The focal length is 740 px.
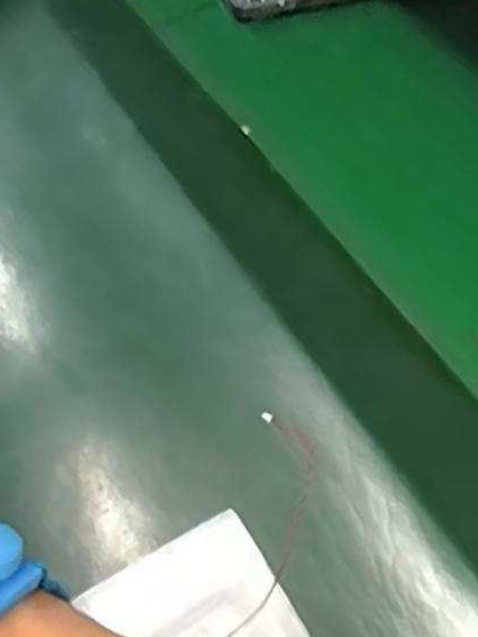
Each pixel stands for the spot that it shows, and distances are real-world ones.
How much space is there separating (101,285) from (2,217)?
0.199 ft

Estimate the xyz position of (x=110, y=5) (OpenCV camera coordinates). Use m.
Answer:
(-0.071, -0.172, 0.392)

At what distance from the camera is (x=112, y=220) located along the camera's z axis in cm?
31.7

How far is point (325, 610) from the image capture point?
0.779 ft

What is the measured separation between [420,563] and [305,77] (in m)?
0.245

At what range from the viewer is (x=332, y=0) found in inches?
15.99

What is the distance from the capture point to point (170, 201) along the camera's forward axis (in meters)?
0.324

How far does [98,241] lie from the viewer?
12.32 inches

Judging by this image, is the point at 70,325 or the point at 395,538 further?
the point at 70,325

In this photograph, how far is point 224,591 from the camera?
0.789 ft

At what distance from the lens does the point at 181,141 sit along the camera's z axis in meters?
0.340

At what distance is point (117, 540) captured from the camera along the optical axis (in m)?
0.252

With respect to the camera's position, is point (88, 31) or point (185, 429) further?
point (88, 31)

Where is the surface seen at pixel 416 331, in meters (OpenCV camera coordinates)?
(0.067, 0.004, 0.282)

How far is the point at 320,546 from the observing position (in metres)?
0.247

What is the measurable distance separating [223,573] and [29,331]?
4.81 inches

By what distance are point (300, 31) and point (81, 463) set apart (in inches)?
10.35

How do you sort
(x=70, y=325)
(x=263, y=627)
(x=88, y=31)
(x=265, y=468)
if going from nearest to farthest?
1. (x=263, y=627)
2. (x=265, y=468)
3. (x=70, y=325)
4. (x=88, y=31)

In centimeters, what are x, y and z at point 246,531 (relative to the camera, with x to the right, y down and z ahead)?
(0.2, 6.9, 25.1)

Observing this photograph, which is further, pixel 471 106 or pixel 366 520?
pixel 471 106

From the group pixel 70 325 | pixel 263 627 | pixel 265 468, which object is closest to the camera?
pixel 263 627

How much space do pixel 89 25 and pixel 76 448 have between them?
0.230 meters

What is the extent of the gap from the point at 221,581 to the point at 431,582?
65 mm
